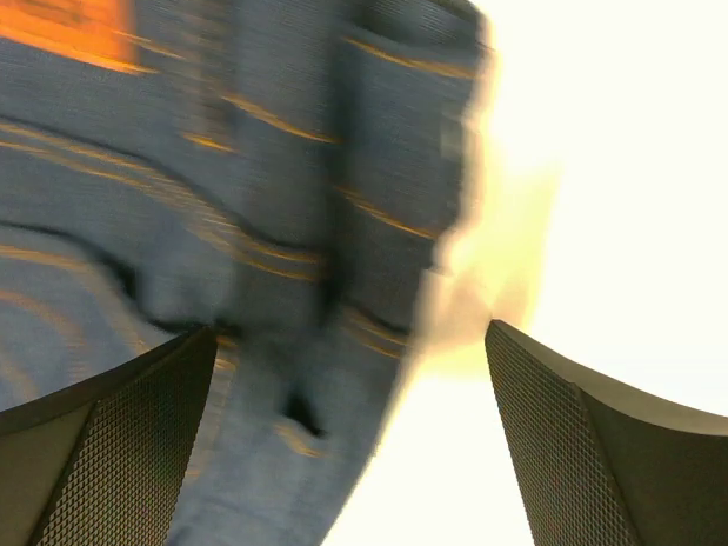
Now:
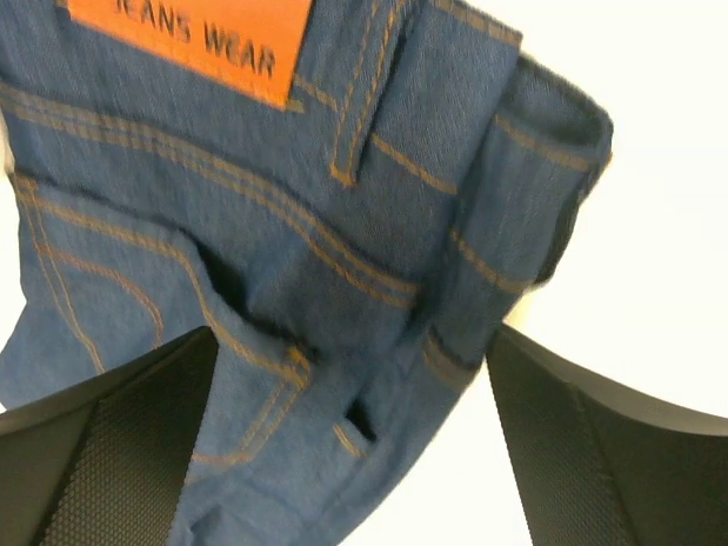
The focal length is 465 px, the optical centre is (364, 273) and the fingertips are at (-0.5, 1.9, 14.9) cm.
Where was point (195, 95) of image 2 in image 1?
[32, 72]
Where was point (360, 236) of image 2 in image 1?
[245, 209]
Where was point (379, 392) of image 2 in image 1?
[315, 382]
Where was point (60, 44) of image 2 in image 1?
out of view
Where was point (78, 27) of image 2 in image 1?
out of view
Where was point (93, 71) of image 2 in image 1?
out of view
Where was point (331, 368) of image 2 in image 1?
[257, 361]
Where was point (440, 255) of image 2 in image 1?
[332, 214]
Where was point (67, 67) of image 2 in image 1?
out of view
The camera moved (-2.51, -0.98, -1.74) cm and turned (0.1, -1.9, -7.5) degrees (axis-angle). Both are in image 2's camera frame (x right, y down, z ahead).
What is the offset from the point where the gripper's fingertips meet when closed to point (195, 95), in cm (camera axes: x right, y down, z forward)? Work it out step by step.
Match in image 1: (32, 72)
Lens distortion: small
Without the rotation = (32, 72) rotated by (-0.1, 1.9, 7.5) degrees = (83, 38)
Disparity in x = 83 - 195 = -112 px
Pixels from centre = 83 - 364 = -281 px
Depth = (focal length * move right - pixels from centre * move ahead) / disparity = (465 * (-2.51) - (-281) * (-1.74)) / (-112) = (-1167.15 - 488.94) / (-112) = -1656.09 / (-112) = 14.8 cm
Right of the camera = (x - centre x) * depth / focal length = (195 - 364) * 14.8 / 465 = -5.4 cm
Down from the camera = (y - centre y) * depth / focal length = (95 - 273) * 14.8 / 465 = -5.7 cm
From the fingertips = (right, down, depth) - fingertips = (-5.4, -5.7, 14.8) - (-0.5, 1.9, 14.9) = (-4.9, -7.6, -0.1) cm
Would closing now pinch that exact spot? no
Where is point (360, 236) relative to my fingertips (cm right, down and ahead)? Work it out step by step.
Match in image 1: (245, 209)
Lens distortion: small
Without the rotation = (245, 209) rotated by (-0.1, 1.9, 7.5) degrees = (270, 196)
Disparity in x = 270 - 360 = -90 px
Pixels from centre = 270 - 364 = -94 px
Depth = (focal length * move right - pixels from centre * move ahead) / disparity = (465 * (-2.51) - (-94) * (-1.74)) / (-90) = (-1167.15 - 163.56) / (-90) = -1330.71 / (-90) = 14.8 cm
Right of the camera = (x - centre x) * depth / focal length = (360 - 364) * 14.8 / 465 = -0.1 cm
Down from the camera = (y - centre y) * depth / focal length = (236 - 273) * 14.8 / 465 = -1.2 cm
From the fingertips = (right, down, depth) - fingertips = (-0.1, -1.2, 14.8) - (-0.5, 1.9, 14.9) = (0.4, -3.1, -0.1) cm
Would closing now pinch that exact spot? no
